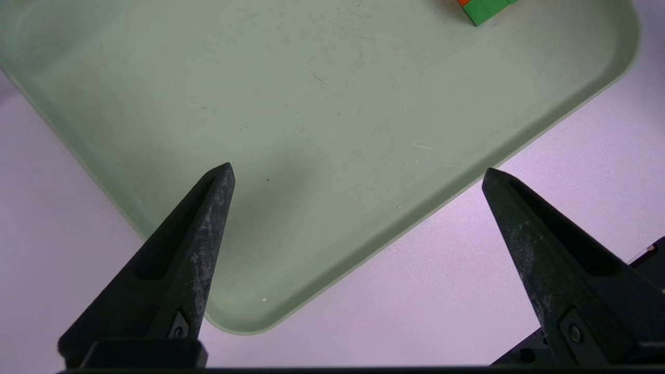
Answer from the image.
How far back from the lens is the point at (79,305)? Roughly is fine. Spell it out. Twenty-three centimetres
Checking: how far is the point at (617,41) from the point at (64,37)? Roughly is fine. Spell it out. Forty centimetres
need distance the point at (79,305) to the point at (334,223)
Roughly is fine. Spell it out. Nineteen centimetres
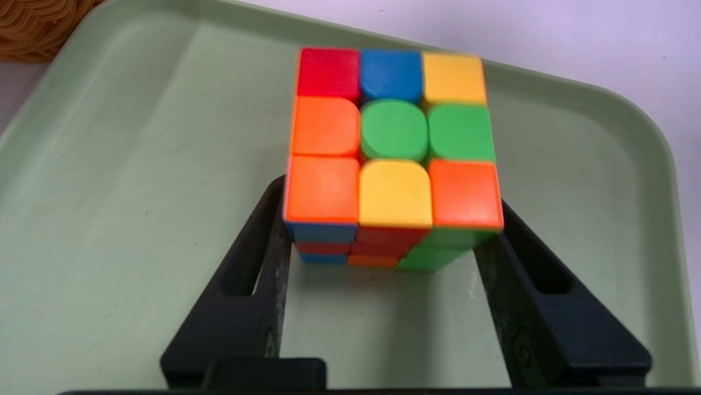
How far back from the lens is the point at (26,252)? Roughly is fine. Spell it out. Thirteen centimetres
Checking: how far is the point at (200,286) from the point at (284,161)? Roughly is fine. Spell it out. Six centimetres
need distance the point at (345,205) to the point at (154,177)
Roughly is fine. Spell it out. Ten centimetres
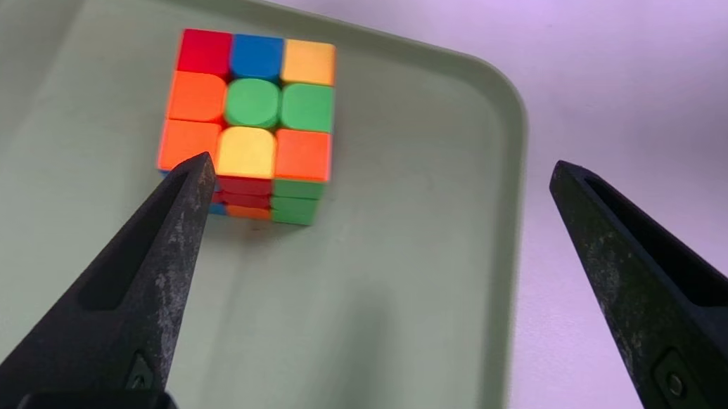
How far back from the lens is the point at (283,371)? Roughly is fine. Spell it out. Eighteen centimetres
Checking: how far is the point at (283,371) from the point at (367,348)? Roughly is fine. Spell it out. Four centimetres
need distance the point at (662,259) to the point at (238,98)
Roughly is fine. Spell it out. Thirteen centimetres
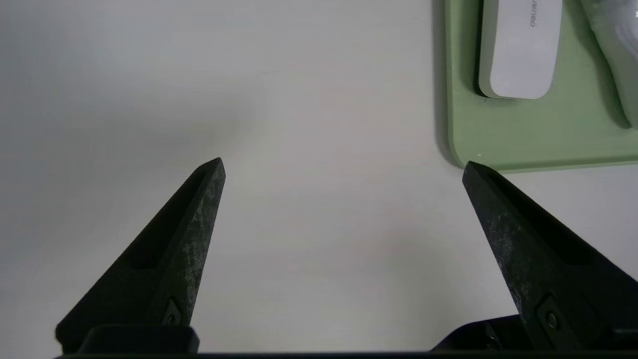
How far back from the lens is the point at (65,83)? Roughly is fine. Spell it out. Twenty-two centimetres
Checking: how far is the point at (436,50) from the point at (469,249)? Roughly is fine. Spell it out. Eighteen centimetres
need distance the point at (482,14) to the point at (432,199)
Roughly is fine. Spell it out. Sixteen centimetres
